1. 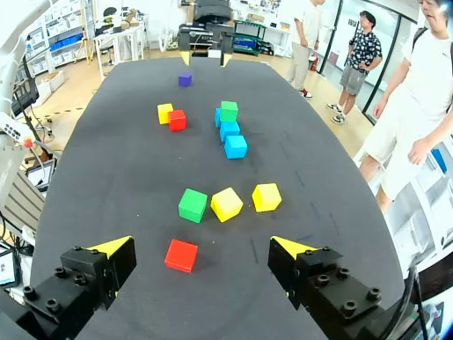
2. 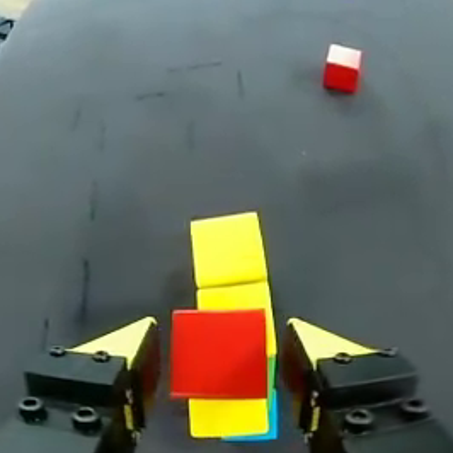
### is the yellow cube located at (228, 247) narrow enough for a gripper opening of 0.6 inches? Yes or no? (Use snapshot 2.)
no

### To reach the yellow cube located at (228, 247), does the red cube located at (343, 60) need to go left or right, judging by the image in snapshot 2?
left

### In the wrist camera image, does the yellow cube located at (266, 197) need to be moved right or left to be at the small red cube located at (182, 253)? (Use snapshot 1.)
left

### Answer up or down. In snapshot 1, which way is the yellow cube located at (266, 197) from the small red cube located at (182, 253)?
up

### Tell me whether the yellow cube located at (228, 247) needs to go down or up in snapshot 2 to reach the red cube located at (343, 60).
up

